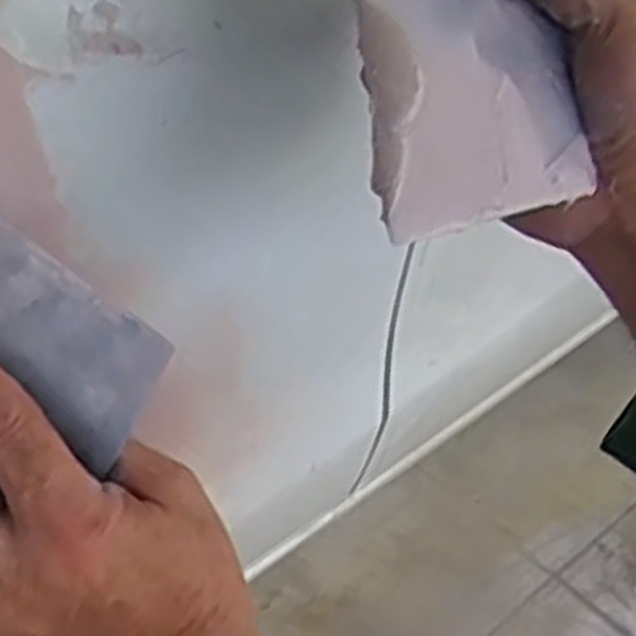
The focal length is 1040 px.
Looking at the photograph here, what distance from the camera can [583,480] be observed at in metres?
1.25

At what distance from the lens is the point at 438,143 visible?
340 millimetres

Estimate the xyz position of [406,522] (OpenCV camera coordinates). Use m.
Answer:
(0.095, 0.219, 1.129)

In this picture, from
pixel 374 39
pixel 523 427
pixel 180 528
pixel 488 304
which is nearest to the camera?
pixel 374 39

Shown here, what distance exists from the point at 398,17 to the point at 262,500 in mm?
353

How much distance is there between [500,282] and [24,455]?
1.411 ft

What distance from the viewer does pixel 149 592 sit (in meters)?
0.35

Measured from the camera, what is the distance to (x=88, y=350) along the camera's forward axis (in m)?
0.36

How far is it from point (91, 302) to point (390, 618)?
771 mm

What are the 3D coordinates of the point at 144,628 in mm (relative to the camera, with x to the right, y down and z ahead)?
(-59, 105, 354)

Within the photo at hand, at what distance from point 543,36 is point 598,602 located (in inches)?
32.42

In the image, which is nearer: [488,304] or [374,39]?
[374,39]

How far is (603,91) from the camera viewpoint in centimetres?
37.2

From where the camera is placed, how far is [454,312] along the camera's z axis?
686mm

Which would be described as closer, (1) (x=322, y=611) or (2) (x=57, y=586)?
(2) (x=57, y=586)

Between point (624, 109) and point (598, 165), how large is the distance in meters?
0.02

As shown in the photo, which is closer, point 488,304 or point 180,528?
point 180,528

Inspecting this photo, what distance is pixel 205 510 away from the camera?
0.38m

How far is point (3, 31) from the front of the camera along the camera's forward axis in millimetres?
336

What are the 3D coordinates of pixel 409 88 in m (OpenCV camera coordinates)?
(0.029, -0.072, 0.327)

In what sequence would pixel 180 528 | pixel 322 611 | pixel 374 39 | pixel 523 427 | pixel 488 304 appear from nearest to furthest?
pixel 374 39 < pixel 180 528 < pixel 488 304 < pixel 322 611 < pixel 523 427

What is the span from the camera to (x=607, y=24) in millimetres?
367

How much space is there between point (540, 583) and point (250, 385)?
25.01 inches
